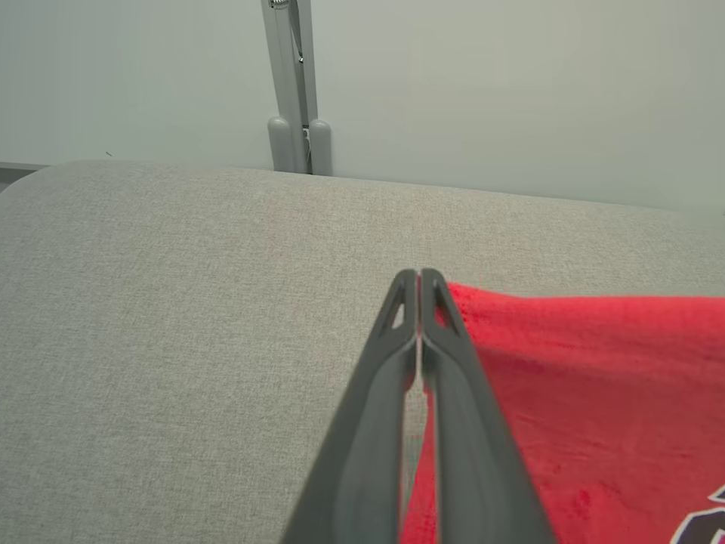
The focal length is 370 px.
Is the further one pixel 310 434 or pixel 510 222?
pixel 510 222

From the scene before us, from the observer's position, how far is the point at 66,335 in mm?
274

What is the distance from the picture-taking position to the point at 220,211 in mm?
342

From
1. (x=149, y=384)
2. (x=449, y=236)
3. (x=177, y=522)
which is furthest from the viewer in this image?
(x=449, y=236)

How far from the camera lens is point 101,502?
218 mm

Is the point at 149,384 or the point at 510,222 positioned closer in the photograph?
the point at 149,384

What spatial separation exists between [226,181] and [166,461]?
0.797 ft

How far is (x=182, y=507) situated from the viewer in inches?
8.49

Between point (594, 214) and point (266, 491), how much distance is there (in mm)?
374

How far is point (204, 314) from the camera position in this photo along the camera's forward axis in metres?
0.279

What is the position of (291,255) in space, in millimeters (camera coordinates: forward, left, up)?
(310, 57, 14)

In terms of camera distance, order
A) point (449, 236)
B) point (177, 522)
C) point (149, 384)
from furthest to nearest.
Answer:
point (449, 236) → point (149, 384) → point (177, 522)

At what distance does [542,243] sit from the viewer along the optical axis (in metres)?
0.324

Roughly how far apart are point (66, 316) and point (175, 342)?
3.46 inches

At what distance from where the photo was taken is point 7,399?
250mm

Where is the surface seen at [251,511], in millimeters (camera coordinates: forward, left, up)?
(213, 61, -134)

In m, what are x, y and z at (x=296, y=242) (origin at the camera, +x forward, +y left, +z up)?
(0.319, 0.055, 0.026)

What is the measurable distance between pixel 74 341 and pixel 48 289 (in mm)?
61

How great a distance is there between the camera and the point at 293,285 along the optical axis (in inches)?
11.54

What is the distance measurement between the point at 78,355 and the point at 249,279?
119mm

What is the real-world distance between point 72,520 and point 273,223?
231 millimetres

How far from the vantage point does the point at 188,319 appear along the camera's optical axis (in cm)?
27.7

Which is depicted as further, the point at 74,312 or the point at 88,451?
the point at 74,312
